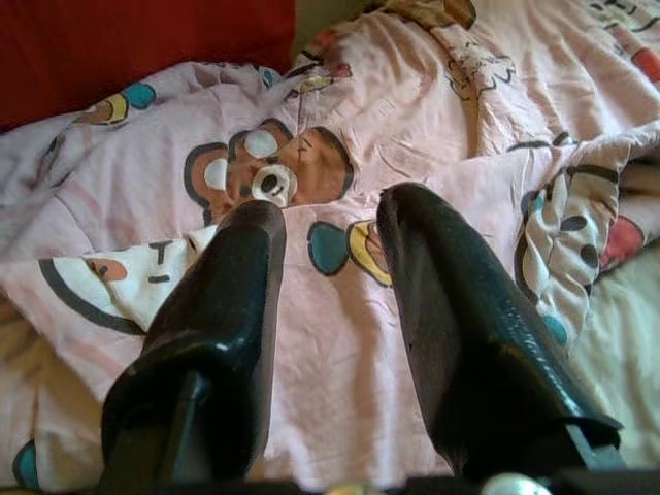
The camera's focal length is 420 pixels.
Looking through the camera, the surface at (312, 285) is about 345 millimeters away.
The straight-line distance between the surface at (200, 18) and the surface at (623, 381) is 585 millimeters.
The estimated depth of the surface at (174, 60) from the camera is 522 millimeters.
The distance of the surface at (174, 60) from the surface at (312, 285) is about 370 millimeters.
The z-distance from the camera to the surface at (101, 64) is 441 millimeters.
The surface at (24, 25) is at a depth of 353 millimeters.
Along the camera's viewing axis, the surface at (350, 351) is 321 millimeters out.
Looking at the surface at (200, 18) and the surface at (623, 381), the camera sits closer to the surface at (623, 381).
